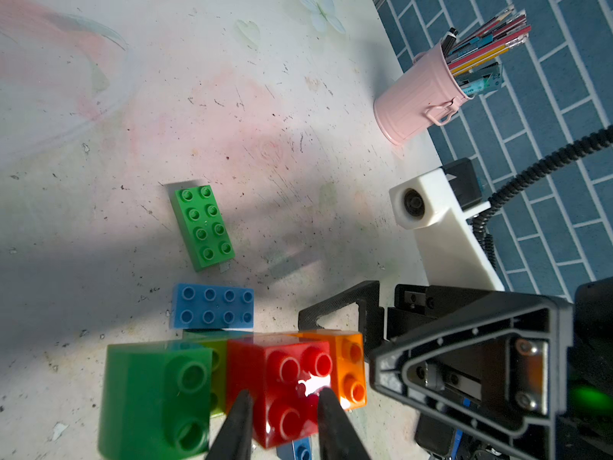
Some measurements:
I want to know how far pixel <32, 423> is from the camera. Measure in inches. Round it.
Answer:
It's 5 inches away.
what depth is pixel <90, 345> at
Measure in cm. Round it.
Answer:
It's about 16 centimeters away.
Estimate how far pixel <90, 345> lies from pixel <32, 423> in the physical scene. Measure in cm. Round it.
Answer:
About 5 centimeters apart.
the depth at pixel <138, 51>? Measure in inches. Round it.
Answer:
Estimated at 9 inches.
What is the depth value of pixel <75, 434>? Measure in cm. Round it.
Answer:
About 14 centimeters.
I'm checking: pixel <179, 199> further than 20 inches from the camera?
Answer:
nope
